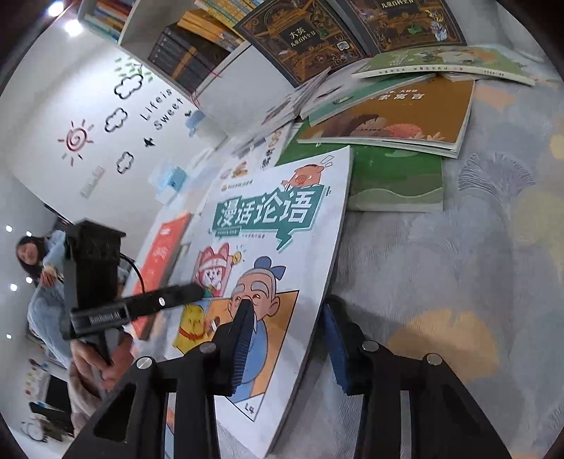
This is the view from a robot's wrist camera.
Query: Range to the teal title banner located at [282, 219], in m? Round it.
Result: Approximately 0.16 m
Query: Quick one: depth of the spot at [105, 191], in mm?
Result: Approximately 1146 mm
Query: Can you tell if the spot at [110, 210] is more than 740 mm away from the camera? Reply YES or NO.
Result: YES
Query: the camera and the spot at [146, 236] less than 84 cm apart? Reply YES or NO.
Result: NO
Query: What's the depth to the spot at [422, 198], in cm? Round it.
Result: Approximately 11 cm
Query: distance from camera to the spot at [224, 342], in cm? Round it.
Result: Approximately 8 cm
